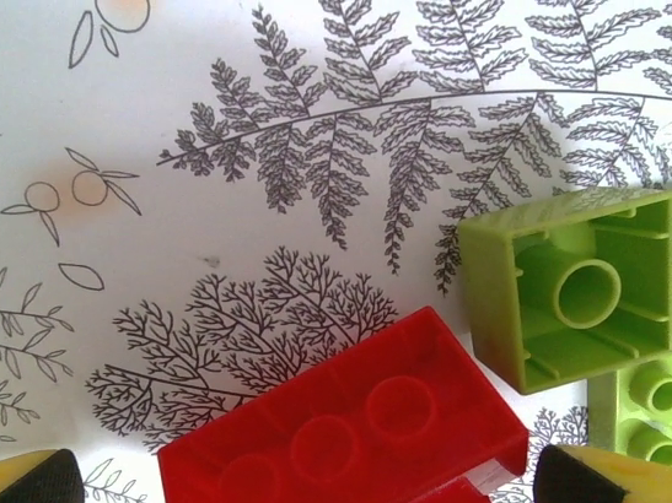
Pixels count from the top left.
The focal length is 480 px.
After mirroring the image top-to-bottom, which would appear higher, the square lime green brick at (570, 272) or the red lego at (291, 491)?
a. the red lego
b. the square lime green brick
a
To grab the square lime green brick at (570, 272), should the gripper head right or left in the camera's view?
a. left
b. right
b
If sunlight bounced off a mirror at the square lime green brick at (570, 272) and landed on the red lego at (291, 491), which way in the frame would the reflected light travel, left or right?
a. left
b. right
a
